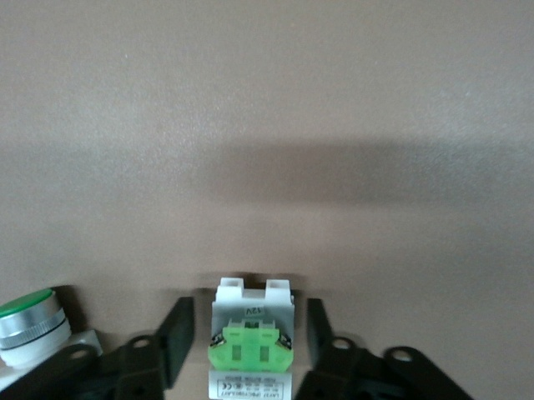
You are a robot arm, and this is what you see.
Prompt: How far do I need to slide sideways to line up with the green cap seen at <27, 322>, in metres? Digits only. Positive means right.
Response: -0.10

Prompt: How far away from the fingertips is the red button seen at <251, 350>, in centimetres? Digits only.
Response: 3

